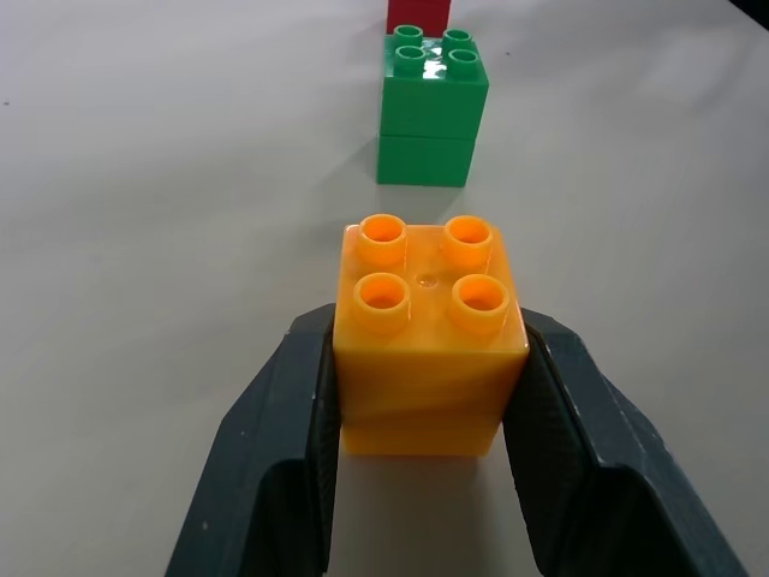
Query: Relative to the green cube at pixel [433, 107], where is the orange-yellow cube at pixel [429, 338] along the camera's left/right, up/down and forward/back axes?
Result: Left: 0.8 cm, then down: 6.4 cm, then back: 7.1 cm
Query: Would the green cube at pixel [433, 107] be narrow enough to fit between fingers spread 1 cm apart?
Result: No
